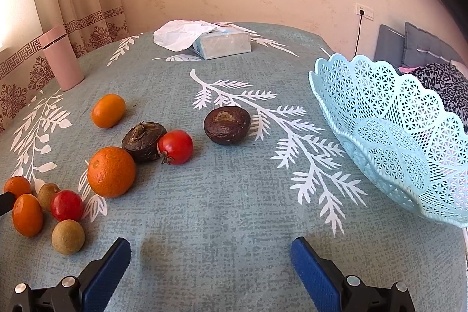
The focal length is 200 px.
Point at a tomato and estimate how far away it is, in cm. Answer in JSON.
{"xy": [175, 146], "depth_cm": 14.5}
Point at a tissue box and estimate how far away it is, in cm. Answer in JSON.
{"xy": [221, 42], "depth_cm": 26.6}
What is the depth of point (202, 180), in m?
0.147
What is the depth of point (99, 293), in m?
0.067
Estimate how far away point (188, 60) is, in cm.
28.9
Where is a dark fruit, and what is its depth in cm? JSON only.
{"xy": [227, 125], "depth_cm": 15.0}
